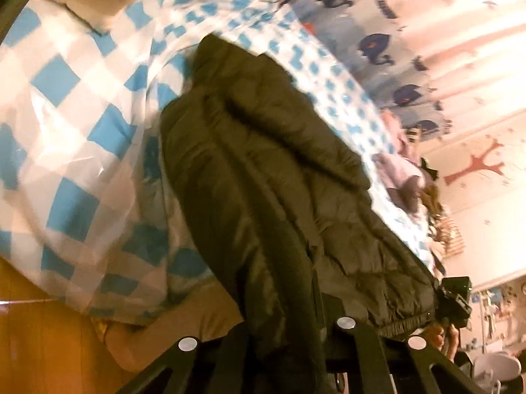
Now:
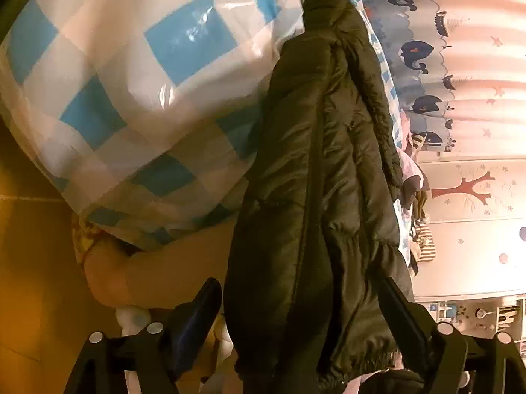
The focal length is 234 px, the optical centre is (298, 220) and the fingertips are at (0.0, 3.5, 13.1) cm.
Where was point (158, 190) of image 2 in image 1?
[123, 292]
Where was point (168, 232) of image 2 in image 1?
[151, 313]
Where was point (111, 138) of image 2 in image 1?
[74, 272]
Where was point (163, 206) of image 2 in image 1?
[134, 300]
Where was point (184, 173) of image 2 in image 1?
[130, 280]
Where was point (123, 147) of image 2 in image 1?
[83, 276]
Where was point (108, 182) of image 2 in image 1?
[87, 295]
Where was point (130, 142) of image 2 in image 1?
[84, 272]
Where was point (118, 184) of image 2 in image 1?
[95, 294]
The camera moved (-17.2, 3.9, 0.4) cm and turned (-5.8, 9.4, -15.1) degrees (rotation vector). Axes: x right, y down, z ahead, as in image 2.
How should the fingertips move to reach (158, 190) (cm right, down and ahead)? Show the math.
Same point in image 1: (123, 292)
Lens distortion: too large to triangulate
Estimated depth ≈ 22.5 cm
Right of the camera ≈ -15.4 cm
Down from the camera ≈ -3.4 cm
Offset = (right, down, depth) - fingertips = (-15.4, -3.4, 22.5) - (0.0, 3.5, 13.1) = (-15.4, -6.9, 9.4) cm
Between the fingers? no
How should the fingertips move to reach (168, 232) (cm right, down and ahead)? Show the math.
Same point in image 1: (151, 313)
Lens distortion: too large to triangulate
Estimated depth ≈ 30.5 cm
Right of the camera ≈ -18.9 cm
Down from the camera ≈ 1.7 cm
Offset = (right, down, depth) - fingertips = (-18.9, 1.7, 30.5) - (0.0, 3.5, 13.1) = (-18.9, -1.8, 17.4) cm
Between the fingers? no
